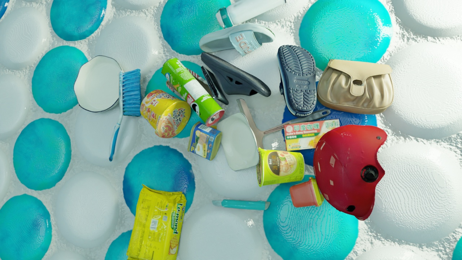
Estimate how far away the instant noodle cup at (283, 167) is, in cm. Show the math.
Edge pixels: (256, 167), (304, 166)
Real size ≈ 13.6 cm
Size in pixels = √((304 − 256)² + (167 − 166)²) = 48 px
Focal length ≈ 330 px
Depth = focal length × real size ÷ size in pixels = 330 × 13.6 ÷ 48 = 93.5 cm
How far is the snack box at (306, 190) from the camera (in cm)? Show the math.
Edge pixels: (292, 201), (319, 189)
Real size ≈ 8.3 cm
Size in pixels = √((319 − 292)² + (201 − 189)²) = 30 px
Depth = focal length × real size ÷ size in pixels = 330 × 8.3 ÷ 30 = 91.3 cm
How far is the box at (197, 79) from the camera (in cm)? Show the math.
Edge pixels: (166, 84), (208, 85)
Real size ≈ 13.8 cm
Size in pixels = √((208 − 166)² + (85 − 84)²) = 42 px
Depth = focal length × real size ÷ size in pixels = 330 × 13.8 ÷ 42 = 108.4 cm
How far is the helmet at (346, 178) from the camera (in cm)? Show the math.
Edge pixels: (358, 125), (358, 219)
Real size ≈ 24.1 cm
Size in pixels = 219 − 125 = 94 px
Depth = focal length × real size ÷ size in pixels = 330 × 24.1 ÷ 94 = 84.6 cm
